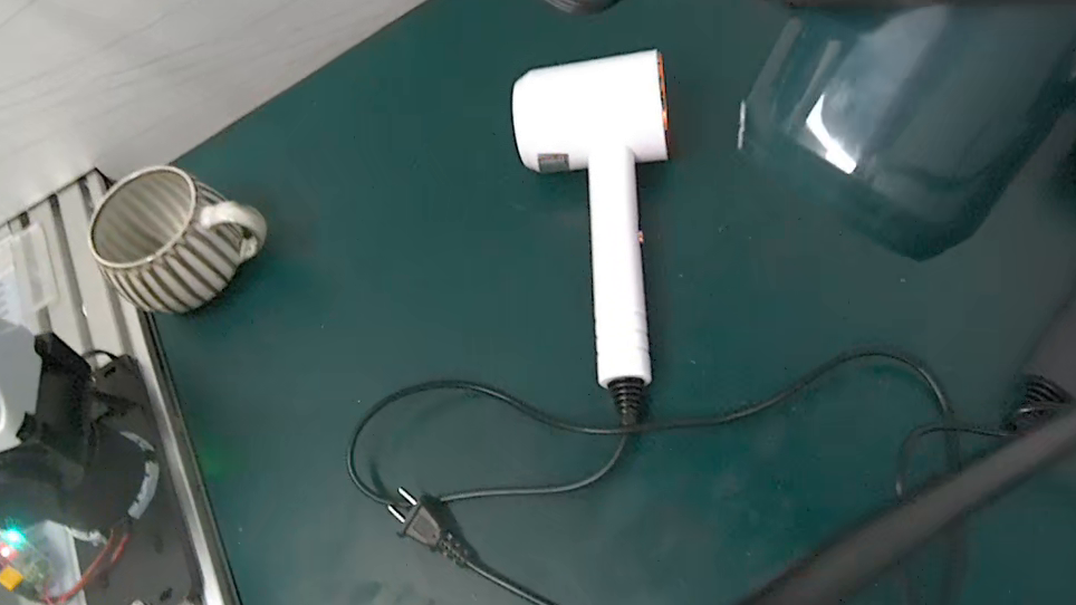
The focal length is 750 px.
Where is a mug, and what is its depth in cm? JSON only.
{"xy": [175, 239], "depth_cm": 55.6}
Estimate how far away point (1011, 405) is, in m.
0.451
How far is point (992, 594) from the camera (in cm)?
40.6
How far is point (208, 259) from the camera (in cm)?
58.2
